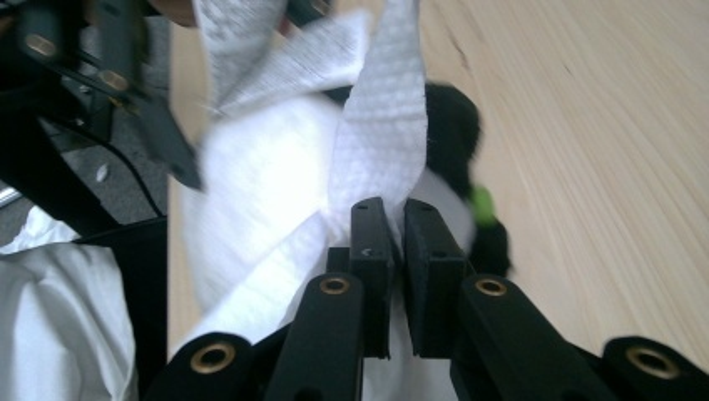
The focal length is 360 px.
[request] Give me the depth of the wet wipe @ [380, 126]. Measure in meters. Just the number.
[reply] 0.114
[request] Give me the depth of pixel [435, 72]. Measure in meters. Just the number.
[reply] 0.314
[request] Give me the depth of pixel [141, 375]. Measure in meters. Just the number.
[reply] 0.335
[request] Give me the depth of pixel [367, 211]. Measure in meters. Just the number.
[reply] 0.097
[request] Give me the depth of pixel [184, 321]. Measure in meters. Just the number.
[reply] 0.234
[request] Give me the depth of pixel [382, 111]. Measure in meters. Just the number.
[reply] 0.112
